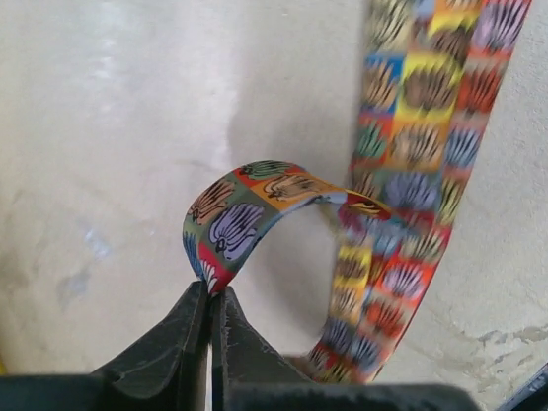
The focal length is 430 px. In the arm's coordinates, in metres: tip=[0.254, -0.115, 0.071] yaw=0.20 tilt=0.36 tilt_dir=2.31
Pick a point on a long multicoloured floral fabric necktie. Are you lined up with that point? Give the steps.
Long multicoloured floral fabric necktie: pixel (442, 26)
Going straight down, the gripper lands at: (244, 205)
Gap right in the picture ≈ 0.069 m
Gap up in the picture ≈ 0.081 m
Picture right, in the arm's axes = (cos(yaw), sin(yaw)) = (cos(0.20), sin(0.20)) = (0.980, 0.199)
Picture up, in the arm's axes = (-sin(yaw), cos(yaw)) = (-0.199, 0.980)
Move = gap right × picture right + gap up × picture up = 0.069 × (0.980, 0.199) + 0.081 × (-0.199, 0.980) = (0.052, 0.093) m
Target = tip + move = (0.254, -0.115) + (0.052, 0.093) = (0.306, -0.022) m
Distance to move = √(0.052² + 0.093²) = 0.107 m
Lined up (within 0.02 m)? 0.107 ≥ 0.02, so no
